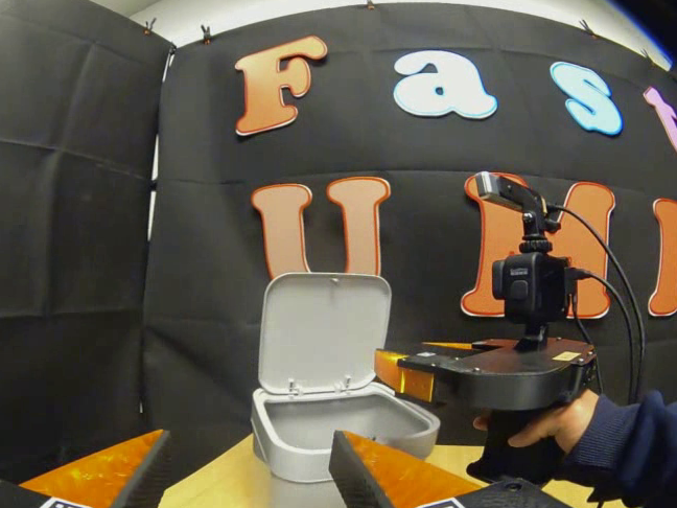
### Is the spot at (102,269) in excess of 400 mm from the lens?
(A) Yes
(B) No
(A)

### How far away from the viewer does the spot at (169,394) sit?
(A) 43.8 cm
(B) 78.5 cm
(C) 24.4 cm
(B)

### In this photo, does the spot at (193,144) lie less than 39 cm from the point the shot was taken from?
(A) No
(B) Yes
(A)

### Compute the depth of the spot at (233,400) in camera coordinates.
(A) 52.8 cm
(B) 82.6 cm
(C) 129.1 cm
(B)

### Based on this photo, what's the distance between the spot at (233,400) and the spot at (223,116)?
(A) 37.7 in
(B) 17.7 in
(A)

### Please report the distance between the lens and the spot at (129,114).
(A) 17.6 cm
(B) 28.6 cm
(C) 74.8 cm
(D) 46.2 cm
(C)

